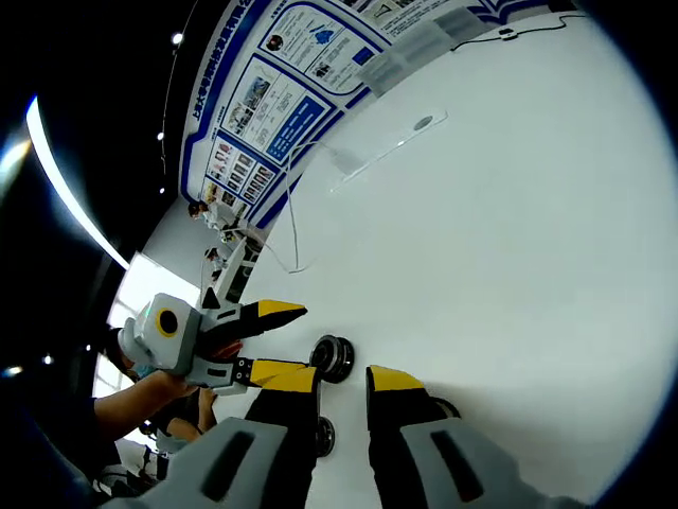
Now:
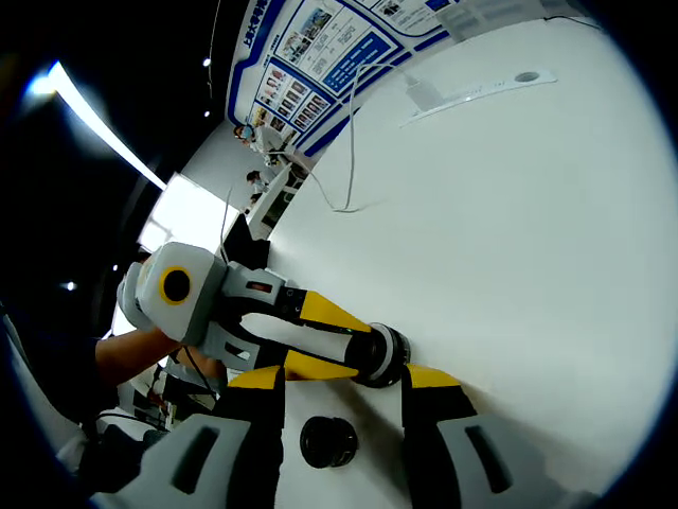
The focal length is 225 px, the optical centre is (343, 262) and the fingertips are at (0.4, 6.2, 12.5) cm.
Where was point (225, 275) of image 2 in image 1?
[200, 319]
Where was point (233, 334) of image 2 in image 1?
[212, 361]
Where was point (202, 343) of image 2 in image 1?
[190, 372]
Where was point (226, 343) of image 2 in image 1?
[208, 369]
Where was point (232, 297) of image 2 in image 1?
[208, 330]
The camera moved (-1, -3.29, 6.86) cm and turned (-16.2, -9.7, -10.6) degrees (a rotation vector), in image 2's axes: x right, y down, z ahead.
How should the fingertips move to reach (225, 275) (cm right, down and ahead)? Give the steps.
In image 1: (200, 319)
Lens distortion: too large to triangulate
Depth ≈ 16.2 cm
Right of the camera ≈ -9.5 cm
Down from the camera ≈ 1.0 cm
Offset = (right, down, depth) - fingertips = (-9.5, 1.0, 16.2) - (0.4, 6.2, 12.5) = (-9.9, -5.2, 3.7) cm
Between the fingers? no
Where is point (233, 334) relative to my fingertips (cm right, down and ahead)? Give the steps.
In image 1: (212, 361)
Lens distortion: too large to triangulate
Depth ≈ 14.3 cm
Right of the camera ≈ -7.9 cm
Down from the camera ≈ 5.2 cm
Offset = (right, down, depth) - fingertips = (-7.9, 5.2, 14.3) - (0.4, 6.2, 12.5) = (-8.3, -1.0, 1.8) cm
Between the fingers? no
